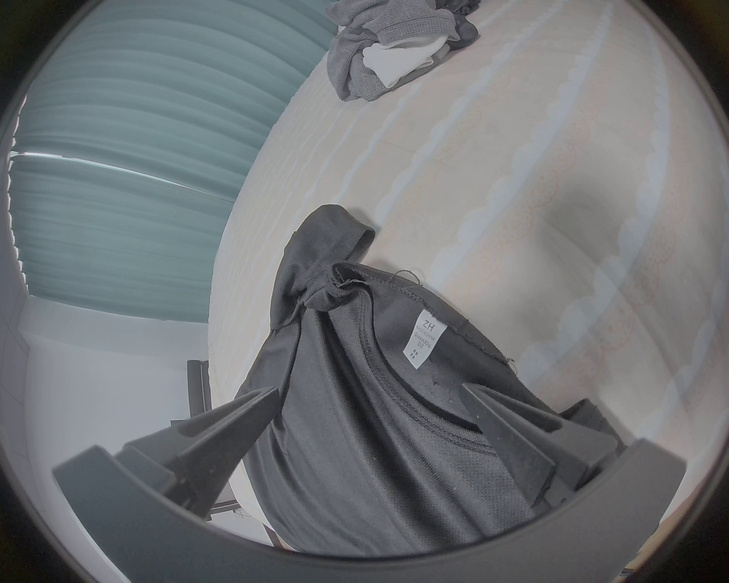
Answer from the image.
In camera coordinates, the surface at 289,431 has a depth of 8.1 inches.
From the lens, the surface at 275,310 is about 7.7 inches away.
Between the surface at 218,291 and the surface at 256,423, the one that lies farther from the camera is the surface at 218,291.
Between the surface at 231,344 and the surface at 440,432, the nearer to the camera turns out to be the surface at 440,432.
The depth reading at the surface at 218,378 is 22.6 inches.
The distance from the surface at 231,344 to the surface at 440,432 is 21.5 inches.
